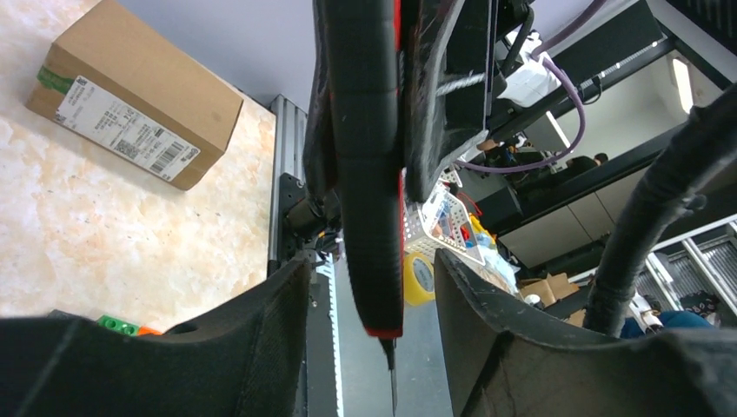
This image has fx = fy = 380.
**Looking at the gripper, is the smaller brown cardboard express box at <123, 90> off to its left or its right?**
Left

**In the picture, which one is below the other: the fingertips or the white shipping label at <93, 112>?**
The fingertips

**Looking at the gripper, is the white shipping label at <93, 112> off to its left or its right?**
Left

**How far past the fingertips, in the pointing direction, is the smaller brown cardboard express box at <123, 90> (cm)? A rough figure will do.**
Approximately 25 cm

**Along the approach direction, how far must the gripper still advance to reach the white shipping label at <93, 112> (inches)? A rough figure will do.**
Approximately 10 in

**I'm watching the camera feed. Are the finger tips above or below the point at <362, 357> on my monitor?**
Above

